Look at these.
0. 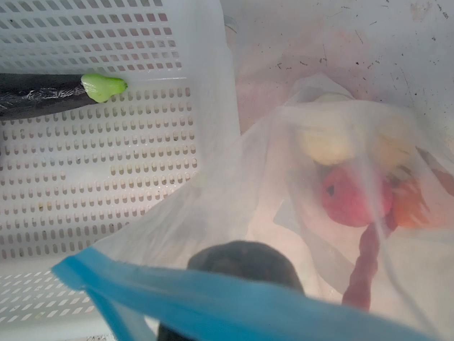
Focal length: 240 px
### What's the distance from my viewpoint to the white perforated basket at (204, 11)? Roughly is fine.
About 0.21 meters

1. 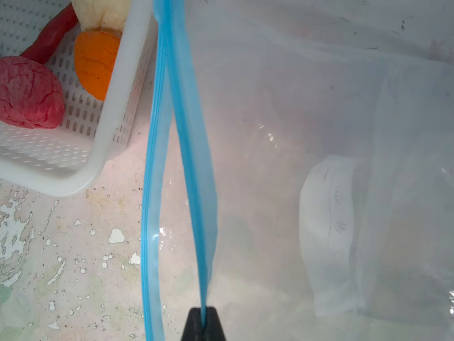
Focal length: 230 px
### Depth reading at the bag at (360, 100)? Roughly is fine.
About 0.26 meters

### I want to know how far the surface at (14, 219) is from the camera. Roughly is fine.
About 0.26 meters

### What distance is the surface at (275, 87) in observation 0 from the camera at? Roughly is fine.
About 0.31 meters

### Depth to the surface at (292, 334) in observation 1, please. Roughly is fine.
About 0.25 meters

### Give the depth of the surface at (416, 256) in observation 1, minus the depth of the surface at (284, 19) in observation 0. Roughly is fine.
-0.06 meters

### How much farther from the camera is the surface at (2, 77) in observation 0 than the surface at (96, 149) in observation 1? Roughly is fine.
0.13 meters

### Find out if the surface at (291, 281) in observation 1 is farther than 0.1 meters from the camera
Yes

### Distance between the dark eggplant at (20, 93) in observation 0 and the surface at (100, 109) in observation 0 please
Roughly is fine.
About 0.07 meters

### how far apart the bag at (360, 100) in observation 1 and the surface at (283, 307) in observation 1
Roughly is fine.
About 0.22 meters

